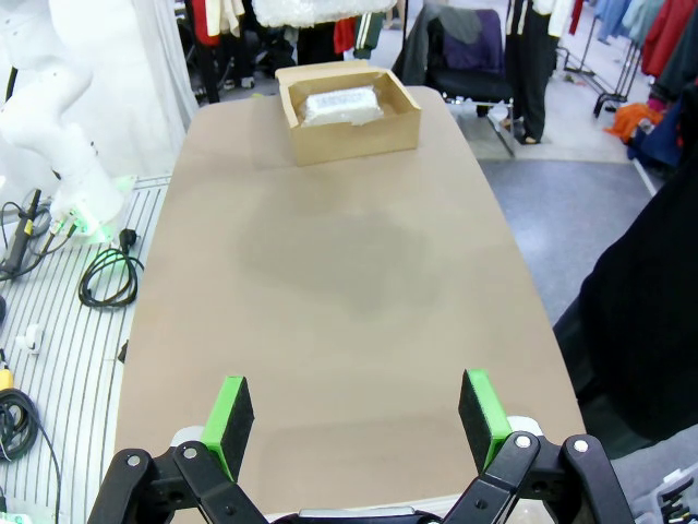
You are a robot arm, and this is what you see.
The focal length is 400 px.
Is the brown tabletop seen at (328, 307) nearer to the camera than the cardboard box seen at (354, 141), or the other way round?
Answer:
Closer: the brown tabletop
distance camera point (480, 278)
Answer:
Looks like 55.7 centimetres.
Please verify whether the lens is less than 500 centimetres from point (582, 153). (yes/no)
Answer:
yes
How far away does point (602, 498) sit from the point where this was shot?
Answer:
It's 6.5 centimetres away.
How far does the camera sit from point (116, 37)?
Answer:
I'd estimate 131.7 centimetres.
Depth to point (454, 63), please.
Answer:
It's 206.6 centimetres away.
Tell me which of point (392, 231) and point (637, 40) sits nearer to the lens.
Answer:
Pretty sure it's point (392, 231).
